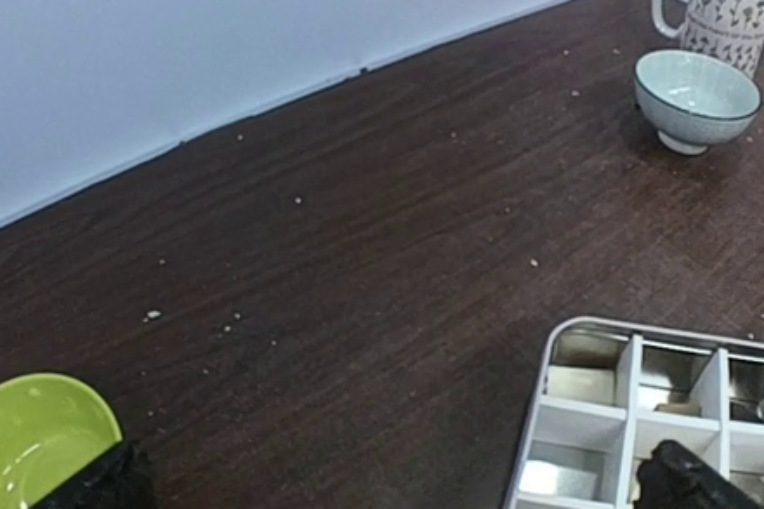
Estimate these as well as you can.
**Question:** How far laterally do the gripper fingers have to travel to be aligned with the green bowl located at [39, 426]?
**Answer:** left 19.5 centimeters

**Question:** how far forward along the gripper's pointing direction is the green bowl located at [39, 426] relative to the finger tips
**Answer:** 11.6 centimeters

